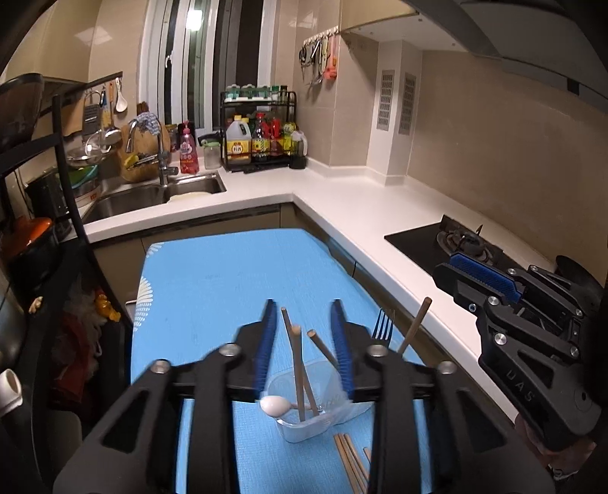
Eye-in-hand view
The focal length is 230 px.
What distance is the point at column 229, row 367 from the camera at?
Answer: 6.9 centimetres
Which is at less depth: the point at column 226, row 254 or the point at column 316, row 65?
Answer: the point at column 226, row 254
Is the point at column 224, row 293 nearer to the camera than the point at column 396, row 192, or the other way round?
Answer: the point at column 224, row 293
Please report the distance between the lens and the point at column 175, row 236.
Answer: 73.5 centimetres
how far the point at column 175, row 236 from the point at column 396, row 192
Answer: 91.5 centimetres
